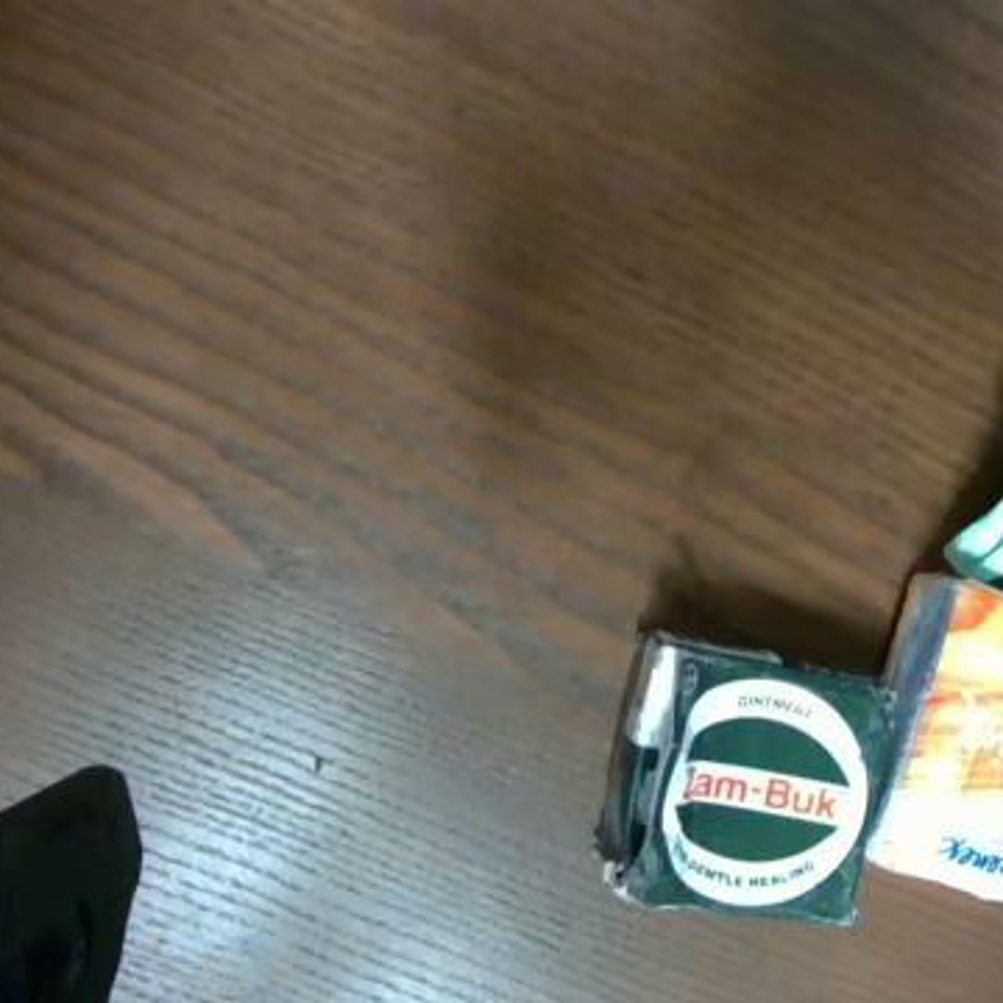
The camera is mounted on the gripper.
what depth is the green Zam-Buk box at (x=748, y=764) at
21 centimetres

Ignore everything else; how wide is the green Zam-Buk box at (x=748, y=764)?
6 centimetres

